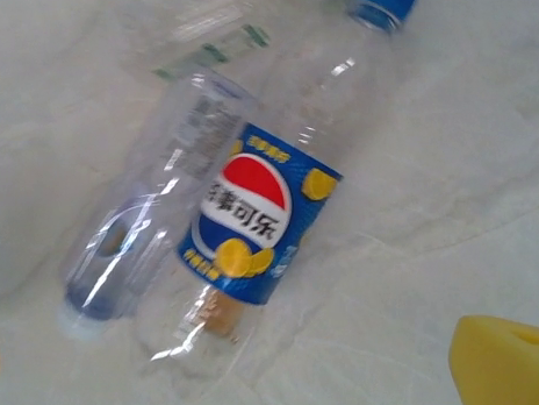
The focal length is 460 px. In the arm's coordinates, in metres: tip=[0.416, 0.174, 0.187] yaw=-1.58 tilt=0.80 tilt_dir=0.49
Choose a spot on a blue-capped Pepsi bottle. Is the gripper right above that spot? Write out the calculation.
Blue-capped Pepsi bottle: at (200, 311)
Spot straight below the gripper: (362, 298)
Gap right in the picture ≈ -0.098 m
Gap up in the picture ≈ -0.009 m
Picture right, in the arm's axes = (cos(yaw), sin(yaw)) = (cos(-1.58), sin(-1.58)) = (-0.009, -1.000)
Picture up, in the arm's axes = (-sin(yaw), cos(yaw)) = (1.000, -0.009)
Move = gap right · picture right + gap up · picture up = -0.098 · (-0.009, -1.000) + (-0.009) · (1.000, -0.009) = (-0.008, 0.098) m
Target = tip + move = (0.416, 0.174) + (-0.008, 0.098) = (0.408, 0.272) m
Distance to move = √((-0.008)² + 0.098²) = 0.098 m
Lined up (within 0.02 m)? 0.098 ≥ 0.02, so no
